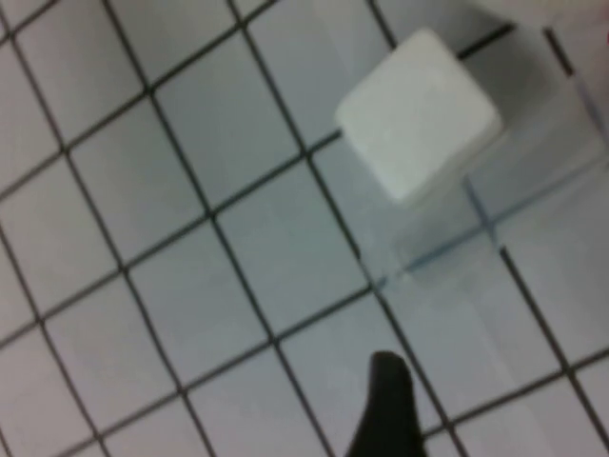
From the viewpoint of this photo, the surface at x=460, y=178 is 197 mm away.
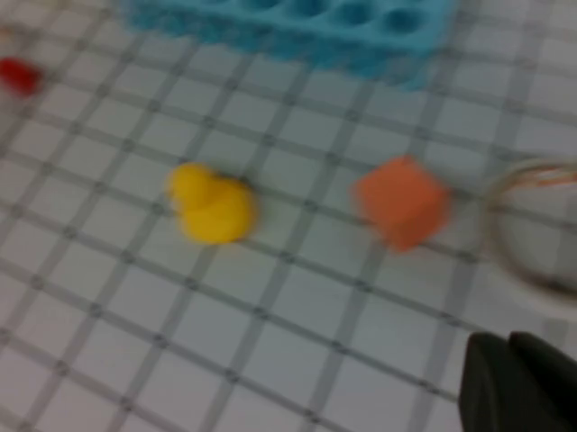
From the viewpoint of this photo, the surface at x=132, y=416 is 311 mm away.
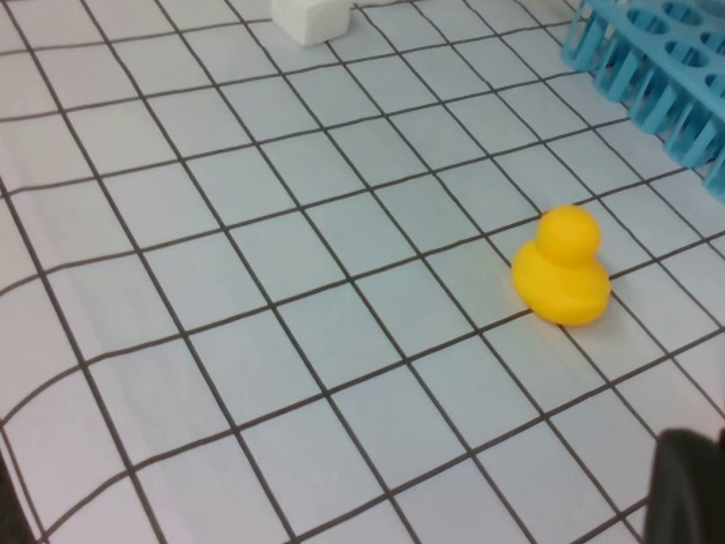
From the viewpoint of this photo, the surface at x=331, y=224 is 398 mm away.
